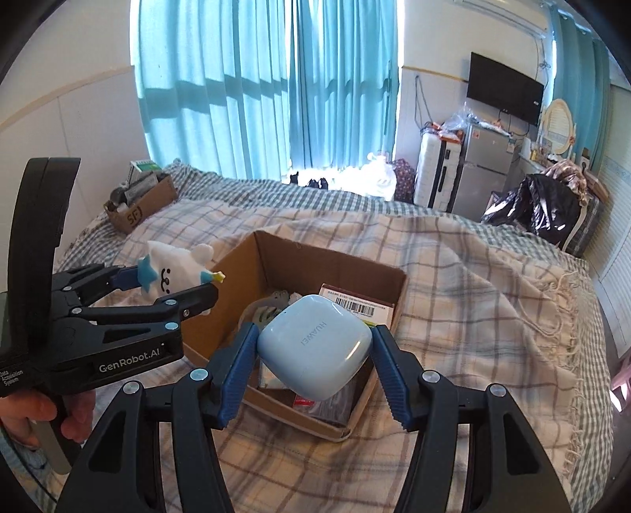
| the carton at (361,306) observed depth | 22.2 centimeters |
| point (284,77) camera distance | 158.5 centimeters |
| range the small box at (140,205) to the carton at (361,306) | 64.8 centimeters |
